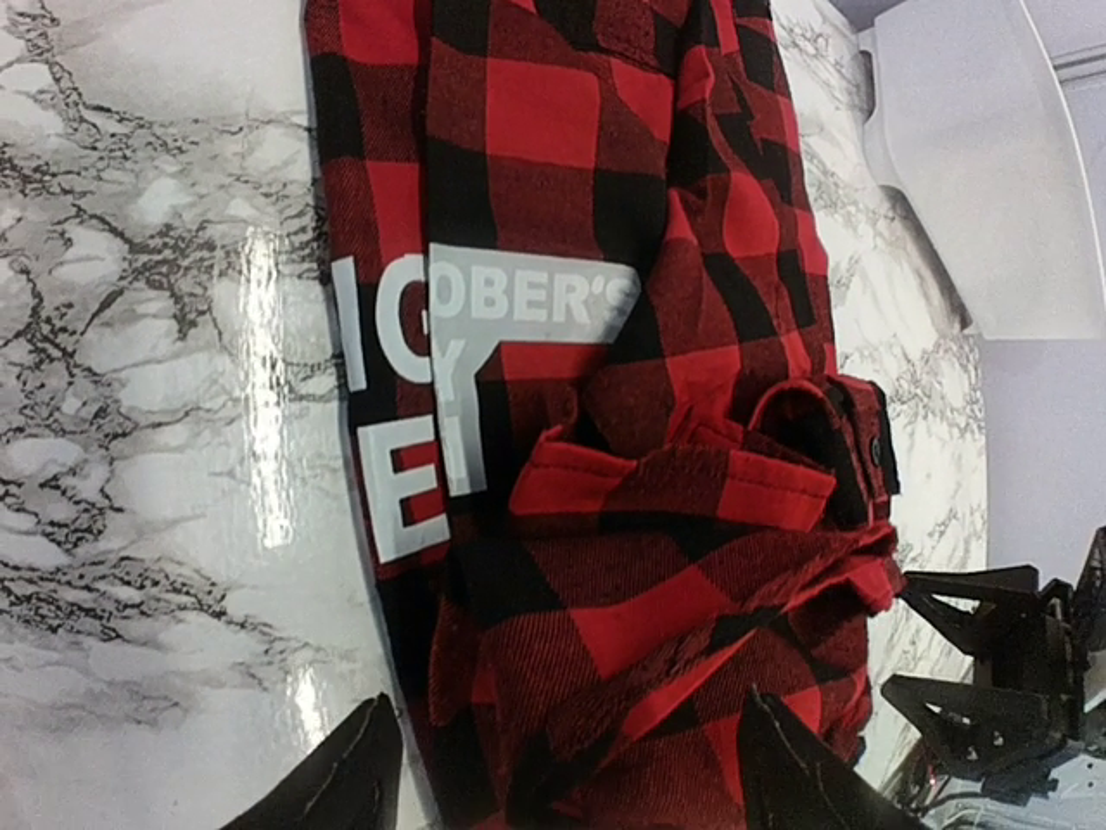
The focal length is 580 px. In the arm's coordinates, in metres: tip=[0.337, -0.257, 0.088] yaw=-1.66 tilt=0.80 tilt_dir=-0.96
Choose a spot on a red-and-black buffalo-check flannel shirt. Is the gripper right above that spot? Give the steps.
Red-and-black buffalo-check flannel shirt: pixel (674, 545)
Spot straight below the gripper: (499, 690)
Error right in the image ≈ 0.056 m
Error up in the image ≈ 0.025 m
Image right, in the arm's axes = (cos(yaw), sin(yaw)) = (cos(-1.66), sin(-1.66)) = (-0.089, -0.996)
Image up, in the arm's axes = (-sin(yaw), cos(yaw)) = (0.996, -0.089)
Move = error right · image right + error up · image up = 0.056 · (-0.089, -0.996) + 0.025 · (0.996, -0.089) = (0.020, -0.058) m
New position = tip + move = (0.337, -0.257) + (0.020, -0.058) = (0.357, -0.315) m
Distance to move = √(0.020² + (-0.058)²) = 0.061 m
Lined up (within 0.02 m)? 0.061 ≥ 0.02, so no
